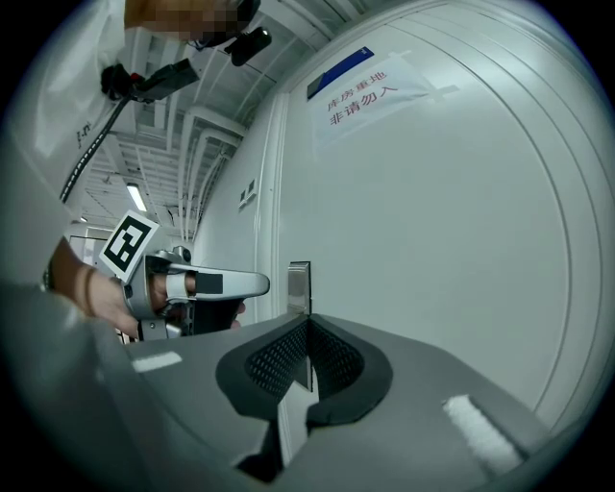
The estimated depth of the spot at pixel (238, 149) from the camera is 104 cm.
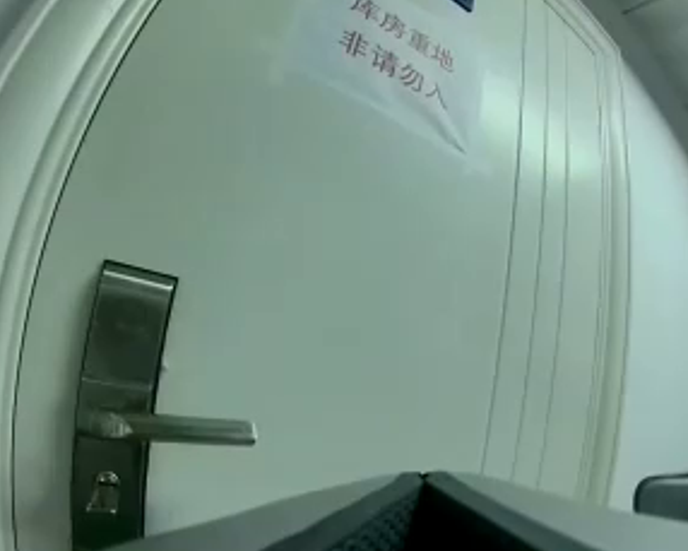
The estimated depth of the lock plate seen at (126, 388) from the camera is 31 cm.
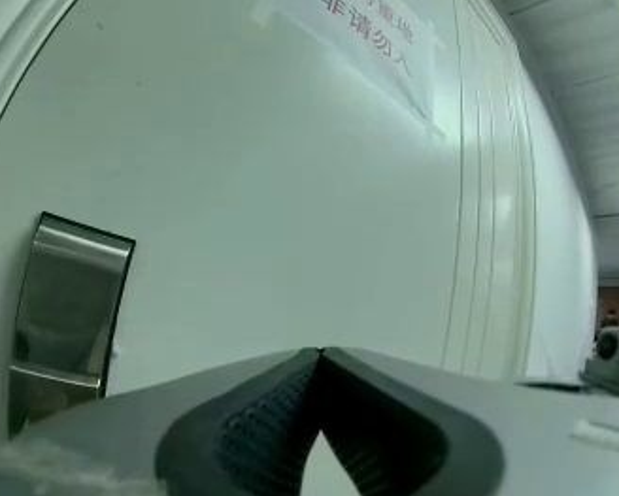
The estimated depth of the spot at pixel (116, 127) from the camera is 17 cm.
